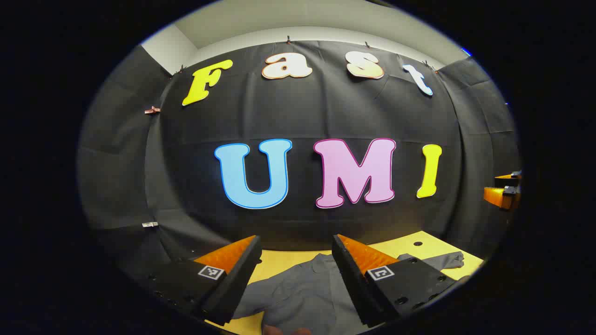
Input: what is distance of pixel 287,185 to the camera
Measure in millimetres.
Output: 590 millimetres
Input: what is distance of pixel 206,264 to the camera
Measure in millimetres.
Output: 71 millimetres
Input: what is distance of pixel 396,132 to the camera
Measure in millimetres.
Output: 547 millimetres
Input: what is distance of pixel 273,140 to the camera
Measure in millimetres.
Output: 577 millimetres
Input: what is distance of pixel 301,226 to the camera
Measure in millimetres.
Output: 626 millimetres
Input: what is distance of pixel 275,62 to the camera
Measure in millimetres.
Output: 572 millimetres
